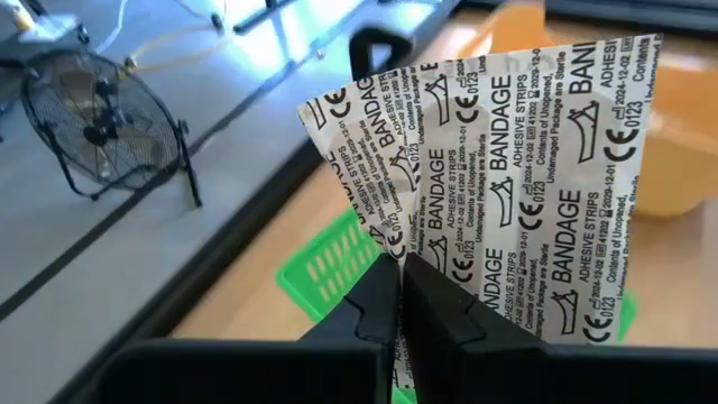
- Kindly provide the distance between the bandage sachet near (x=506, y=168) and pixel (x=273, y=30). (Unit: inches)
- 108.8 inches
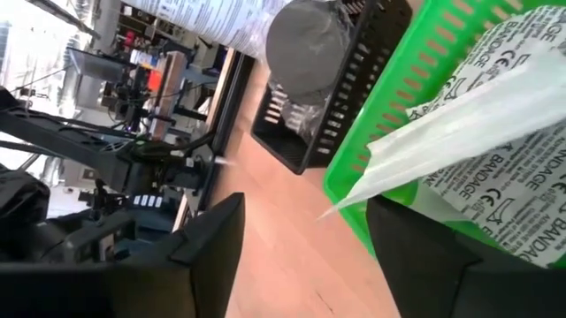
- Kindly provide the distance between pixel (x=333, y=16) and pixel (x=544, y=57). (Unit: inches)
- 6.2 inches
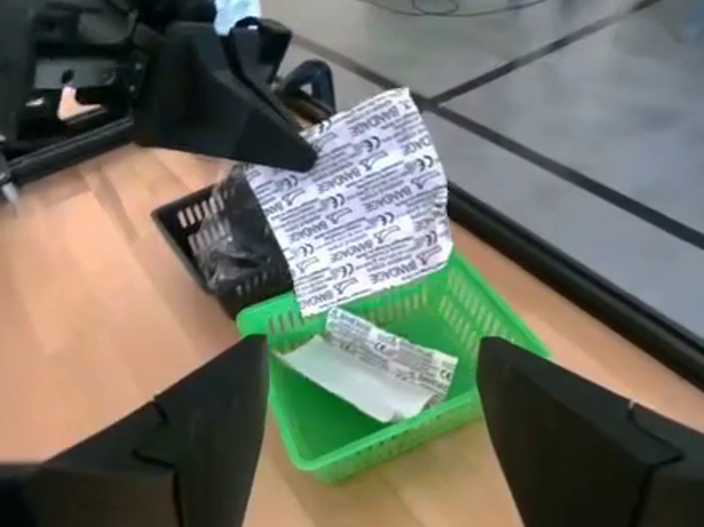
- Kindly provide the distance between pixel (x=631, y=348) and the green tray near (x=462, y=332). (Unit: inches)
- 4.5 inches
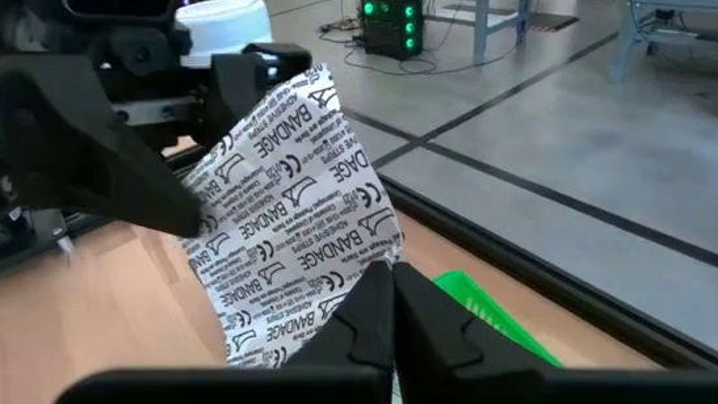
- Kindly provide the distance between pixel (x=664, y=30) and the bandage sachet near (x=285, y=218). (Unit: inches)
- 138.1 inches
